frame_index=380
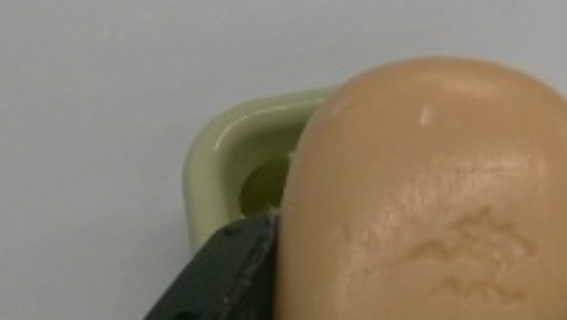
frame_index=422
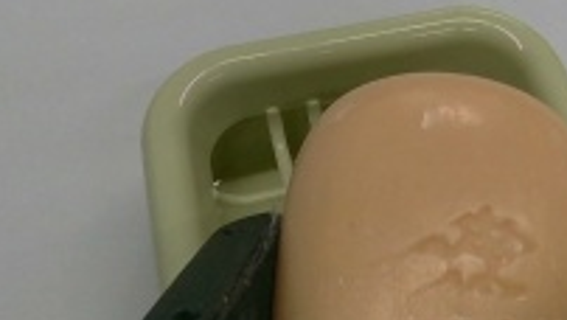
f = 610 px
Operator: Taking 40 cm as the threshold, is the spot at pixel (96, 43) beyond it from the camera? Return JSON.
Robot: {"value": false}
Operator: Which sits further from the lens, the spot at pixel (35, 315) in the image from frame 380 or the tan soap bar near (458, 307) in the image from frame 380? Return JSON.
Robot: {"value": "spot at pixel (35, 315) in the image from frame 380"}
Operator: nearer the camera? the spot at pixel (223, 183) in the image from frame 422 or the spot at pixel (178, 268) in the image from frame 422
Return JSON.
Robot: {"value": "spot at pixel (178, 268) in the image from frame 422"}
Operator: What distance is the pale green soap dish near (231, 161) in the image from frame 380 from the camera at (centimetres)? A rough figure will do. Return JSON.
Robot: {"value_cm": 14}
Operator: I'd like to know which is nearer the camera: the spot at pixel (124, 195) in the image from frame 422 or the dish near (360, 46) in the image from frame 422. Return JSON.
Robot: {"value": "dish near (360, 46) in the image from frame 422"}
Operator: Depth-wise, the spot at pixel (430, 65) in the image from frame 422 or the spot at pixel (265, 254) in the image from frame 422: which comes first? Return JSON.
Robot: {"value": "spot at pixel (265, 254) in the image from frame 422"}
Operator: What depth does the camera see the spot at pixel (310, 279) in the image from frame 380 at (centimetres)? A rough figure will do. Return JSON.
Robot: {"value_cm": 8}
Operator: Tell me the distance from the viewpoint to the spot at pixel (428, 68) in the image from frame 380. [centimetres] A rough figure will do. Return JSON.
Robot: {"value_cm": 10}
